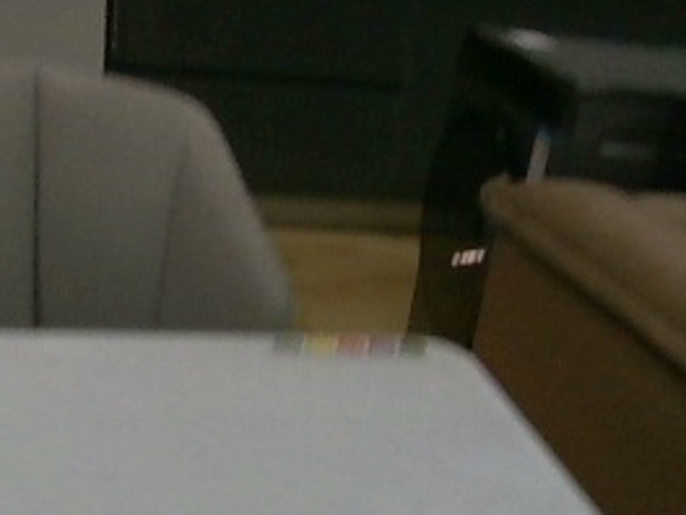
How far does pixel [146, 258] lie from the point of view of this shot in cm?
around 98.6 cm
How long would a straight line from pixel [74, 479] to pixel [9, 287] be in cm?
around 35.3 cm
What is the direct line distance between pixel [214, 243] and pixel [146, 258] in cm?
around 6.8 cm
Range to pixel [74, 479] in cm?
around 65.5 cm
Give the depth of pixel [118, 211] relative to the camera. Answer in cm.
around 98.2 cm
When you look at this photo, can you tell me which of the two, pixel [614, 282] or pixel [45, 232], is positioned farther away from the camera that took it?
pixel [614, 282]
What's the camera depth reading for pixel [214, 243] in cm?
around 97.9 cm
